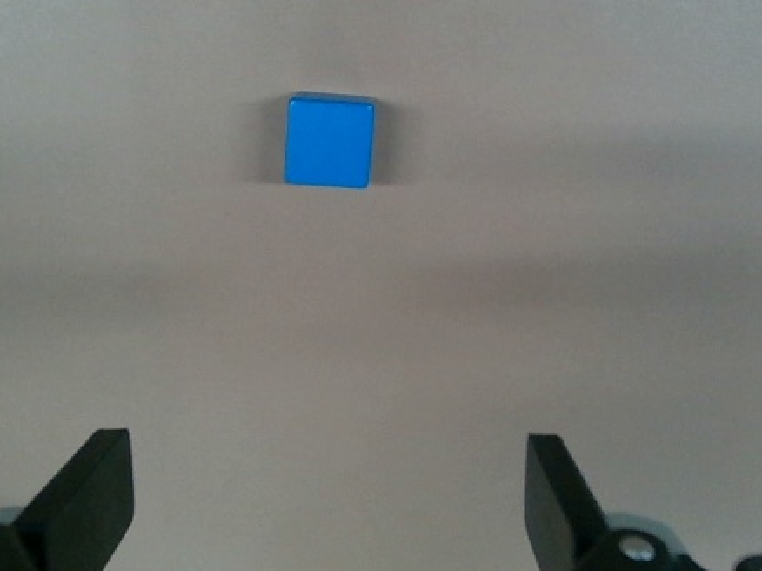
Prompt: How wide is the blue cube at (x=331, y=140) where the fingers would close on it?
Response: The blue cube at (x=331, y=140): about 5.1 centimeters.

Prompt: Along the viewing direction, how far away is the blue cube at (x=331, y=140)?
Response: About 38.8 centimeters from the camera.

